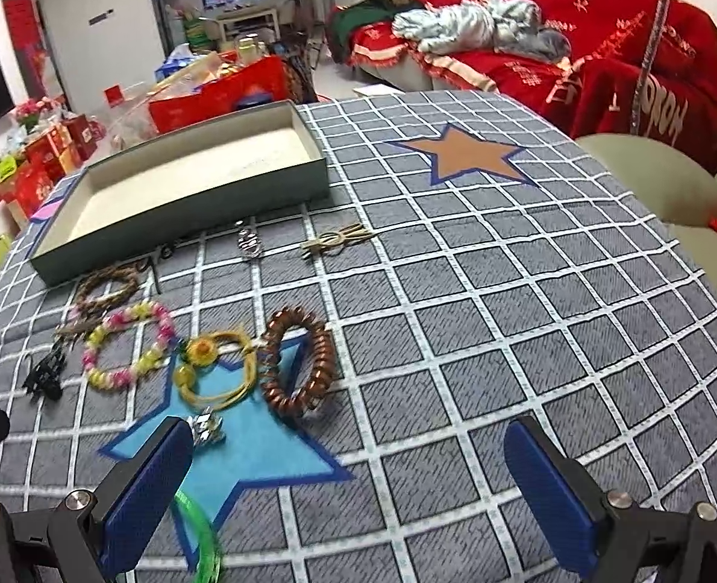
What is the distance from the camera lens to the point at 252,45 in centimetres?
98.0

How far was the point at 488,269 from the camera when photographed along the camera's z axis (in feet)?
0.772

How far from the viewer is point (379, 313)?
0.706ft

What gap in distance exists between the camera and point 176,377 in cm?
18.1

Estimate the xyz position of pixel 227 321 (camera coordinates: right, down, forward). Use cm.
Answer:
(-8.1, 1.8, 21.9)

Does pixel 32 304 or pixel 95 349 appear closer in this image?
pixel 95 349

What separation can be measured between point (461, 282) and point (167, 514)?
0.212 metres

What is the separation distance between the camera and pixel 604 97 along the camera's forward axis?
64.1cm

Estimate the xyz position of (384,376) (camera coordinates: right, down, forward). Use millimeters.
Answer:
(13, 43, 186)

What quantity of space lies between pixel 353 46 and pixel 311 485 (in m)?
2.696

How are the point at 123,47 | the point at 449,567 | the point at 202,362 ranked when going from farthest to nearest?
the point at 123,47 → the point at 202,362 → the point at 449,567

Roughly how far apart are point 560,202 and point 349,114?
11.66 inches

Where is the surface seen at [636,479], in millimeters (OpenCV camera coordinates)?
(142, 91, 129)

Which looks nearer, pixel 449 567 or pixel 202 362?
pixel 449 567

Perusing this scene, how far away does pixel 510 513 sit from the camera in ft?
0.430

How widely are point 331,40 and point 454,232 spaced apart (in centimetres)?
284.0

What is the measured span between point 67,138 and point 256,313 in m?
2.891

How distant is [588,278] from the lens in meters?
0.225

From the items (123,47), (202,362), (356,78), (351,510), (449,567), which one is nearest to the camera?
(449,567)

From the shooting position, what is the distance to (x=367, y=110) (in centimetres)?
47.0

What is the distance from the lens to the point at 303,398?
0.530ft

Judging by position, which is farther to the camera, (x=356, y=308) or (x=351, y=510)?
(x=356, y=308)

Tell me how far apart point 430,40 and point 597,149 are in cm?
113.9
